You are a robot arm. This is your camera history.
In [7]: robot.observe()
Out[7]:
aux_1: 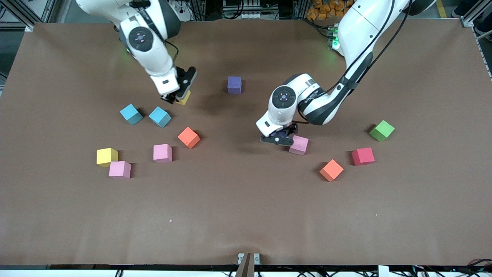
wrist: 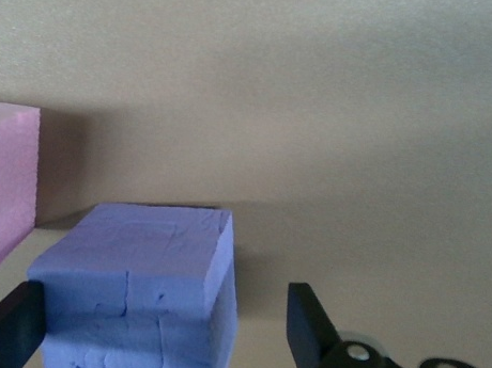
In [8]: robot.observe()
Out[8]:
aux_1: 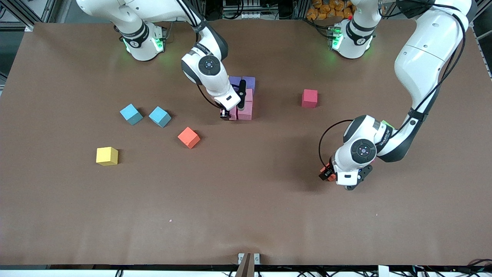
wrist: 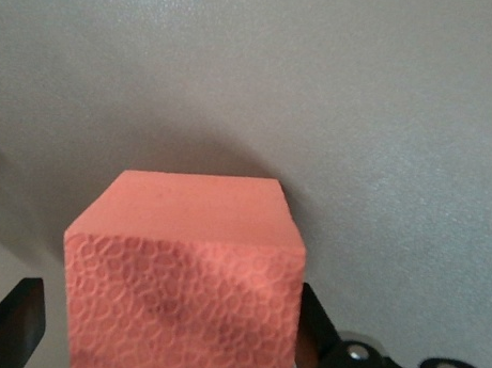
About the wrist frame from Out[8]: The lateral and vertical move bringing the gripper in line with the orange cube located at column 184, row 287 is 1cm right and 3cm up.
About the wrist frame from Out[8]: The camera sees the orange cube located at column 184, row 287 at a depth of 10cm.
